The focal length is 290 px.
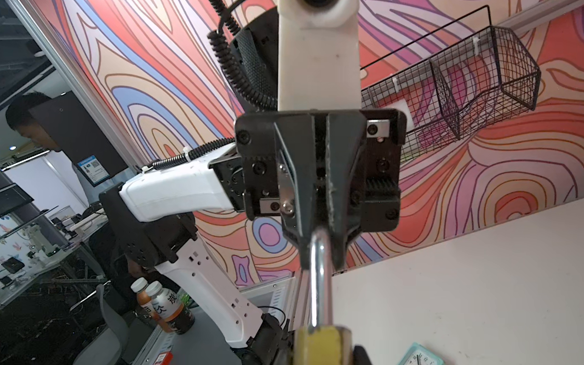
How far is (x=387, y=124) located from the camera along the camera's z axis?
0.562 ft

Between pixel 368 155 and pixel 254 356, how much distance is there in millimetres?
438

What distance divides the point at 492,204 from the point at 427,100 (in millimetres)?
310

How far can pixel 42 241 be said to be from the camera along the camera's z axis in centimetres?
267.4

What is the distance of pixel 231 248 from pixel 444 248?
58.9 centimetres

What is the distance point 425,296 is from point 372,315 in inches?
4.61

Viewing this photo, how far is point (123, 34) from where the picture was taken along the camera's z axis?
2.204 feet

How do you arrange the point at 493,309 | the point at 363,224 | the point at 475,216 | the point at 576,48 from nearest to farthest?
1. the point at 363,224
2. the point at 493,309
3. the point at 576,48
4. the point at 475,216

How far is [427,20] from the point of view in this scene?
21.57 inches

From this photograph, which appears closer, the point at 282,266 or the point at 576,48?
the point at 576,48

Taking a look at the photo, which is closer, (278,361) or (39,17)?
(278,361)

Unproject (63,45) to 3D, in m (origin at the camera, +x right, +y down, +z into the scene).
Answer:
(-0.502, -0.284, 0.706)

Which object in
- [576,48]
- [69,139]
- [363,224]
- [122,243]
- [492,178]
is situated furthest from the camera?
[69,139]

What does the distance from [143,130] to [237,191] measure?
0.572 meters

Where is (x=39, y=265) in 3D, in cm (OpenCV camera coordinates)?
(-212.3, 67.0, 260.2)

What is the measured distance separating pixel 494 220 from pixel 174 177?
29.13 inches

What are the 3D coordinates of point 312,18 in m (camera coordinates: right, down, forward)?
(0.011, -0.073, 0.141)

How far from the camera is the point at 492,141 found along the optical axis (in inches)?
24.08

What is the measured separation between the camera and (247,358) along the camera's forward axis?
1.588 feet

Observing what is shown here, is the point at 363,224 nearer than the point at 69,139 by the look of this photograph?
Yes

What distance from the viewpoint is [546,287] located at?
45.1 centimetres

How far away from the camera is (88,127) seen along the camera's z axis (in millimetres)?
838

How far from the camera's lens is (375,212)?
0.171 metres
